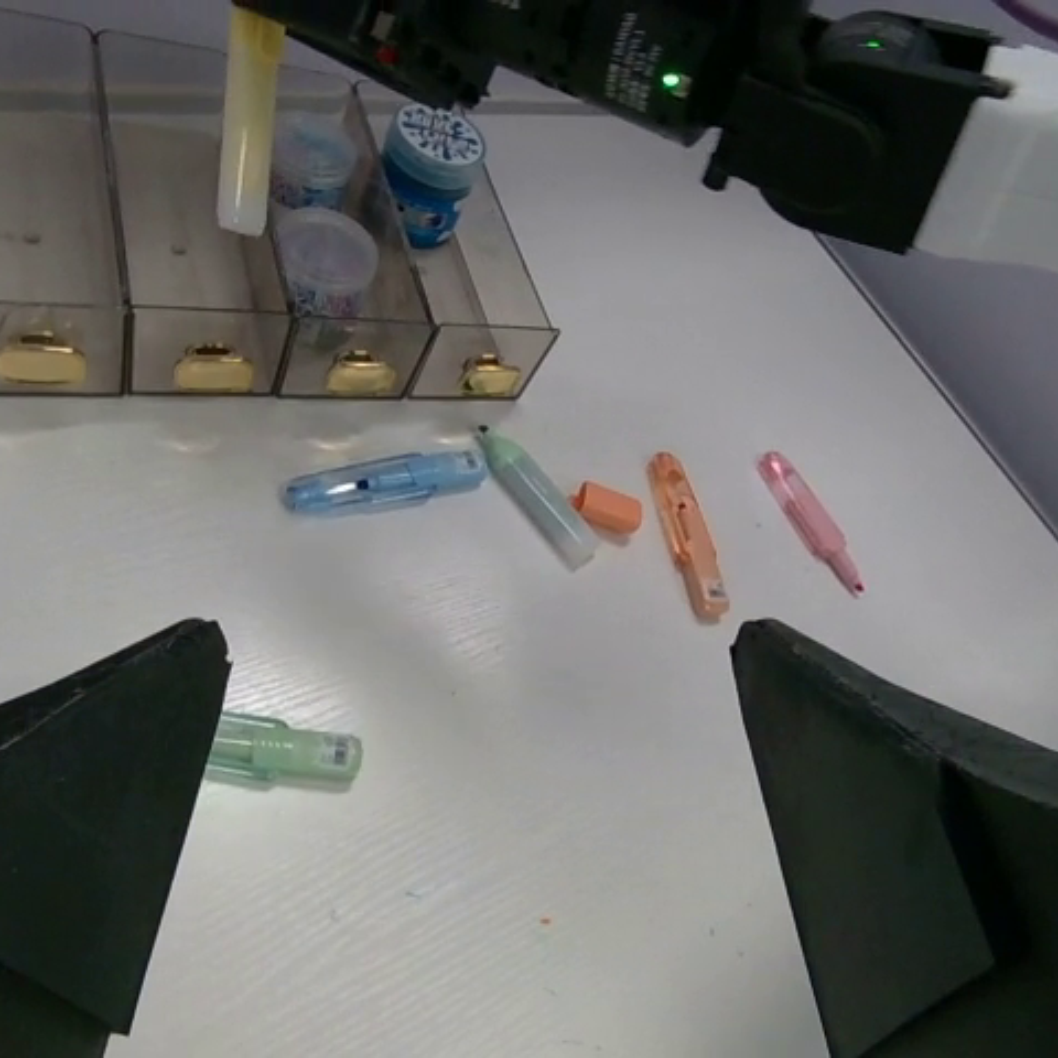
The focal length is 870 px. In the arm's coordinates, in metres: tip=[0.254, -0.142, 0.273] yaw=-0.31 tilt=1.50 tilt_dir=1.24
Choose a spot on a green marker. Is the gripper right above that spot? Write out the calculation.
Green marker: pixel (256, 748)
Where the gripper would land: (262, 925)
Error right in the image ≈ -0.015 m
Error up in the image ≈ 0.070 m
Image right, in the arm's axes = (cos(yaw), sin(yaw)) = (cos(-0.31), sin(-0.31)) = (0.952, -0.305)
Image up, in the arm's axes = (-sin(yaw), cos(yaw)) = (0.305, 0.952)
Move = error right × image right + error up × image up = -0.015 × (0.952, -0.305) + 0.070 × (0.305, 0.952) = (0.007, 0.071) m
New position = tip + move = (0.254, -0.142) + (0.007, 0.071) = (0.261, -0.071) m
Length of the move = √(0.007² + 0.071²) = 0.071 m
Lined up (within 0.02 m)? 0.071 ≥ 0.02, so no
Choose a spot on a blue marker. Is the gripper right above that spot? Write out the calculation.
Blue marker: pixel (389, 483)
Where the gripper would land: (262, 925)
Error right in the image ≈ 0.030 m
Error up in the image ≈ 0.227 m
Image right, in the arm's axes = (cos(yaw), sin(yaw)) = (cos(-0.31), sin(-0.31)) = (0.952, -0.305)
Image up, in the arm's axes = (-sin(yaw), cos(yaw)) = (0.305, 0.952)
Move = error right × image right + error up × image up = 0.030 × (0.952, -0.305) + 0.227 × (0.305, 0.952) = (0.098, 0.207) m
New position = tip + move = (0.254, -0.142) + (0.098, 0.207) = (0.352, 0.065) m
Length of the move = √(0.098² + 0.207²) = 0.229 m
Lined up (within 0.02 m)? 0.229 ≥ 0.02, so no
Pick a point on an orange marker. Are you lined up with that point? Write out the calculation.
Orange marker: pixel (688, 538)
Where the gripper would land: (262, 925)
Error right in the image ≈ 0.223 m
Error up in the image ≈ 0.239 m
Image right, in the arm's axes = (cos(yaw), sin(yaw)) = (cos(-0.31), sin(-0.31)) = (0.952, -0.305)
Image up, in the arm's axes = (-sin(yaw), cos(yaw)) = (0.305, 0.952)
Move = error right × image right + error up × image up = 0.223 × (0.952, -0.305) + 0.239 × (0.305, 0.952) = (0.285, 0.160) m
New position = tip + move = (0.254, -0.142) + (0.285, 0.160) = (0.539, 0.018) m
Length of the move = √(0.285² + 0.160²) = 0.327 m
Lined up (within 0.02 m)? 0.327 ≥ 0.02, so no
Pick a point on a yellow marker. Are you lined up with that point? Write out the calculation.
Yellow marker: pixel (256, 38)
Where the gripper would land: (262, 925)
Error right in the image ≈ -0.077 m
Error up in the image ≈ 0.297 m
Image right, in the arm's axes = (cos(yaw), sin(yaw)) = (cos(-0.31), sin(-0.31)) = (0.952, -0.305)
Image up, in the arm's axes = (-sin(yaw), cos(yaw)) = (0.305, 0.952)
Move = error right × image right + error up × image up = -0.077 × (0.952, -0.305) + 0.297 × (0.305, 0.952) = (0.017, 0.306) m
New position = tip + move = (0.254, -0.142) + (0.017, 0.306) = (0.271, 0.164) m
Length of the move = √(0.017² + 0.306²) = 0.306 m
Lined up (within 0.02 m)? 0.306 ≥ 0.02, so no
